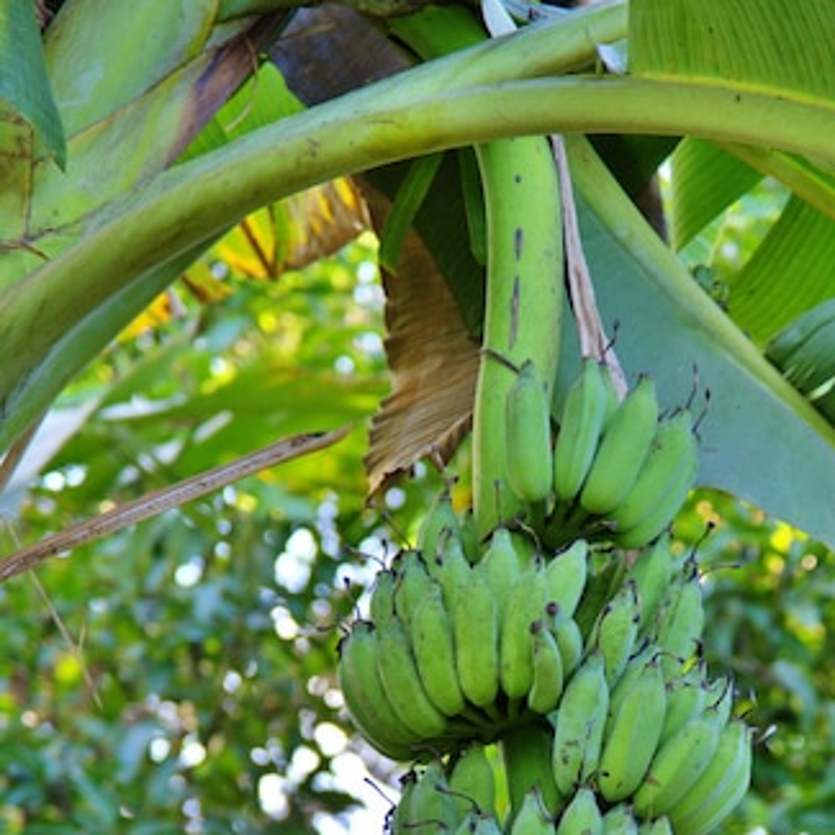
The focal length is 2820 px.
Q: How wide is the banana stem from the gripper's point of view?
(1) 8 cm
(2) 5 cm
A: 2
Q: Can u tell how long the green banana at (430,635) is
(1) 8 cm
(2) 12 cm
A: 2
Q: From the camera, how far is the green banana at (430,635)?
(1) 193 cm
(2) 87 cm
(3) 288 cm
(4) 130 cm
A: 1
